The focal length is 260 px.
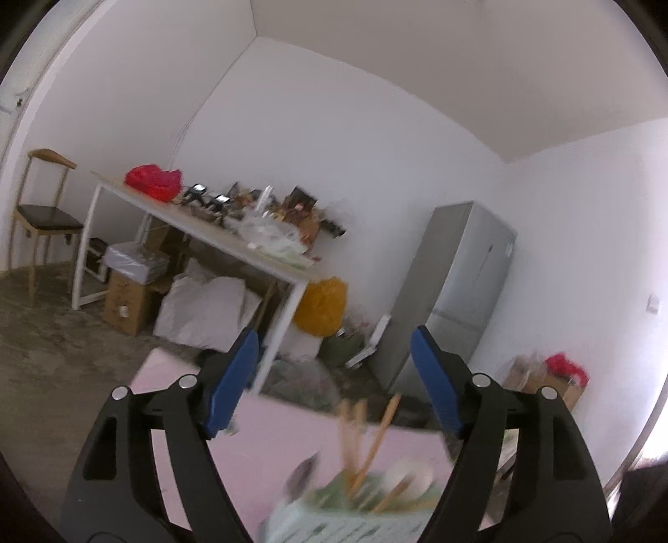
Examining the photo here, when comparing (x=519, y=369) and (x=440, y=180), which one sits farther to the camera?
(x=440, y=180)

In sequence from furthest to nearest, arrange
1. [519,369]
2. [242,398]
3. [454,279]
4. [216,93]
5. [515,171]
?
[515,171] > [216,93] > [454,279] > [519,369] > [242,398]

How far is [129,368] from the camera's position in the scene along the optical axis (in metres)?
0.791

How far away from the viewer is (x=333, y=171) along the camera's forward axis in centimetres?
212.9

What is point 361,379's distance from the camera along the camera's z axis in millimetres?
1906

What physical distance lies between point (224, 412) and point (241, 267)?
1.825 meters

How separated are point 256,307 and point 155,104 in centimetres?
176.5

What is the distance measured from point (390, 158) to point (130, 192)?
2076 millimetres

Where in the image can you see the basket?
(346,521)

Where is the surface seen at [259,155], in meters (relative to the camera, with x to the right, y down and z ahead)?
(-0.659, -0.959, 2.028)

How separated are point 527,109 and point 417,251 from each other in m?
1.756

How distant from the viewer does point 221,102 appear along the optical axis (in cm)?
193.5

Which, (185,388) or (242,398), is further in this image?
(242,398)

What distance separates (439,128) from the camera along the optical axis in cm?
224.2

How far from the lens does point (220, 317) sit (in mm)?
1366

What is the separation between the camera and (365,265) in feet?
7.299

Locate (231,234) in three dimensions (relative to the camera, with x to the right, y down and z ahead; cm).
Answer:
(-41.6, -12.4, 97.2)

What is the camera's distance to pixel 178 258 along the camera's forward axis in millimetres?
1730
